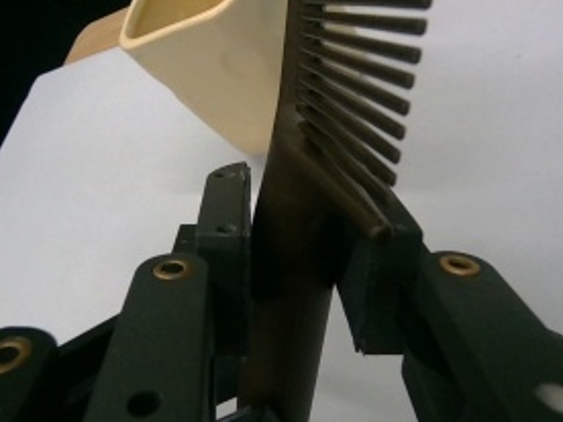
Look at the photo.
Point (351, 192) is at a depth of 3.2 inches.
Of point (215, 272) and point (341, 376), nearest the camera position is point (215, 272).
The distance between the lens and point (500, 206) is 7.7 inches.
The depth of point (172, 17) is 9.5 inches.
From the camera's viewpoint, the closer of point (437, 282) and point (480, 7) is point (437, 282).
